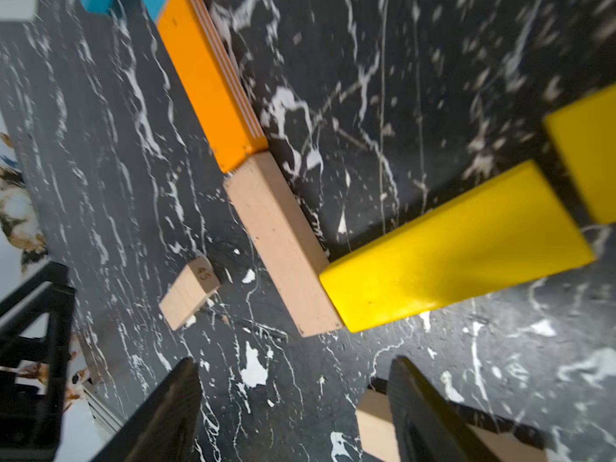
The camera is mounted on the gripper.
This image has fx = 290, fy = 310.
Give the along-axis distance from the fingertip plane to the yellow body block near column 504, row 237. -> 13 mm.
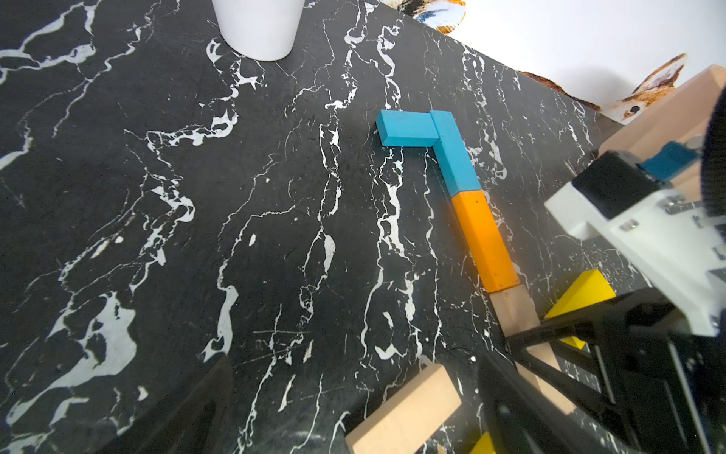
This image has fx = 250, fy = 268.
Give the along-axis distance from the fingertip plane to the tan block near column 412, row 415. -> 26 mm.
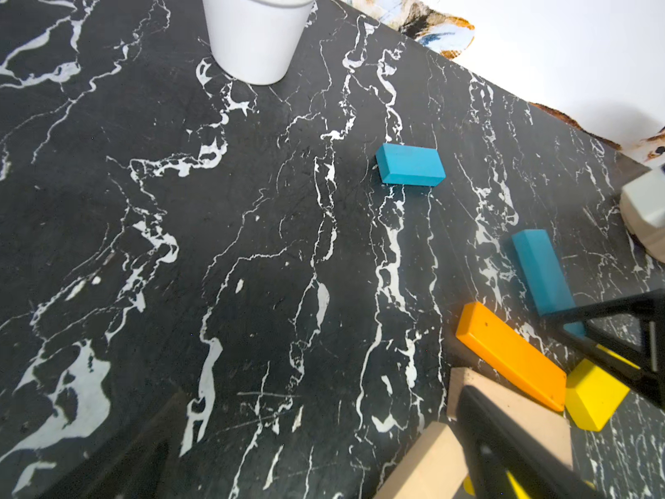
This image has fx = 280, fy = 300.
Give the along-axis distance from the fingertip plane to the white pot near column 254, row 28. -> 172 mm.
